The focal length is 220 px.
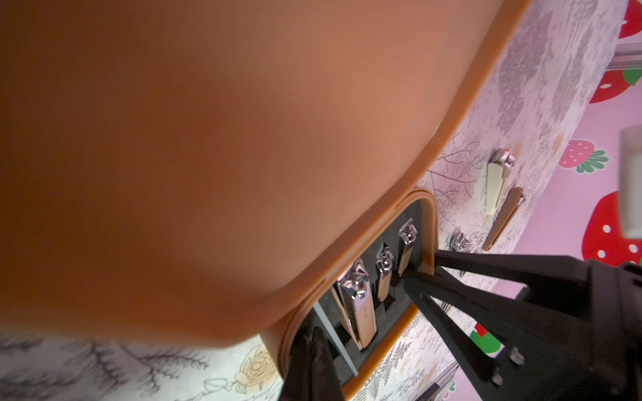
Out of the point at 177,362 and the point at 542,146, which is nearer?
the point at 177,362

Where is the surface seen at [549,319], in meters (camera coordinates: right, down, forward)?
(0.108, 0.047, 0.102)

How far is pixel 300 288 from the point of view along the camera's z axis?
0.274 ft

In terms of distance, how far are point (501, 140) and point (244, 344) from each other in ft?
0.81

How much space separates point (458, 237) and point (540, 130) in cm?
19.9

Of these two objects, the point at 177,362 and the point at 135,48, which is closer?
the point at 135,48

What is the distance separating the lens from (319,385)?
0.210 feet

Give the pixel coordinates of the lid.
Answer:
(243, 139)

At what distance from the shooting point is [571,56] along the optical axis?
24.7cm

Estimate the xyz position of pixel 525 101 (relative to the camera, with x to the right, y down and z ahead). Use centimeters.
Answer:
(19.4, -9.2, 20.5)

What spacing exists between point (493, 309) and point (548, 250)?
57.4 cm

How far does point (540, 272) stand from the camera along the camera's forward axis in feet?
0.40

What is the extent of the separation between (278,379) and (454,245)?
0.19 metres

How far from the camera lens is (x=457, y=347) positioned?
13.2cm

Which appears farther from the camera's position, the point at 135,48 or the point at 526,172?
the point at 526,172

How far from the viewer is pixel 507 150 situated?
0.670 ft

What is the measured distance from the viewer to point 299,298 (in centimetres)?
8.2

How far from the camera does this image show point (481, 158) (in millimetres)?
183
